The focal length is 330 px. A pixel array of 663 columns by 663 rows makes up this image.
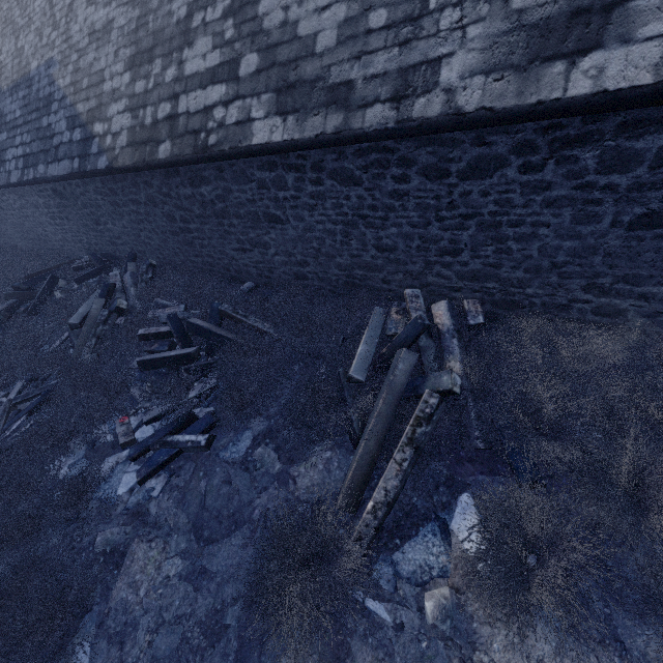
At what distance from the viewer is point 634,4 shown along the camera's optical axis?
2.41m

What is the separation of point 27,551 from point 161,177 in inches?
235

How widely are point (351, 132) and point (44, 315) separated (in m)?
9.95

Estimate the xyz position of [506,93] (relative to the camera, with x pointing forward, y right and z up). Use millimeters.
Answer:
(2814, 1482, 2018)

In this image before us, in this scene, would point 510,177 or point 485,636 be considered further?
point 510,177

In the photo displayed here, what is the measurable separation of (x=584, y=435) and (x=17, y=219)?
16575 millimetres

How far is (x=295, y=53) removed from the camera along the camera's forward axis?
4000 mm

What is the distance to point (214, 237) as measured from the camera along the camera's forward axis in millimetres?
6656

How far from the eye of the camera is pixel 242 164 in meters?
4.93

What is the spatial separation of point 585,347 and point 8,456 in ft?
27.6

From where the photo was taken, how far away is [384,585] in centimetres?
308

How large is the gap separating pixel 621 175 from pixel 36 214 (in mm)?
14134

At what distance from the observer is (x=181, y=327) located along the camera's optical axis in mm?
6078

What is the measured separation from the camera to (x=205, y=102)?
4.86 meters

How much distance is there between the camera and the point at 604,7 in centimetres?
249

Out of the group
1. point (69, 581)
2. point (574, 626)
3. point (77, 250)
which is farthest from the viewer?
point (77, 250)

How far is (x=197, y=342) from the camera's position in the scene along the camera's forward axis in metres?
6.25

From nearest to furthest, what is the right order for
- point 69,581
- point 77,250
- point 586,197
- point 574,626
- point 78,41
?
point 574,626
point 586,197
point 69,581
point 78,41
point 77,250

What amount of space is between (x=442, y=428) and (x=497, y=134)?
3056mm

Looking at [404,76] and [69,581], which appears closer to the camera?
[404,76]

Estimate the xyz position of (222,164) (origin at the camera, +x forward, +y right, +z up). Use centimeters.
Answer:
(513, -169, 259)

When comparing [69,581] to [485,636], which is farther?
[69,581]

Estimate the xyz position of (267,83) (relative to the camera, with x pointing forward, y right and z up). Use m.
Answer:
(4.23, -0.81, 3.17)
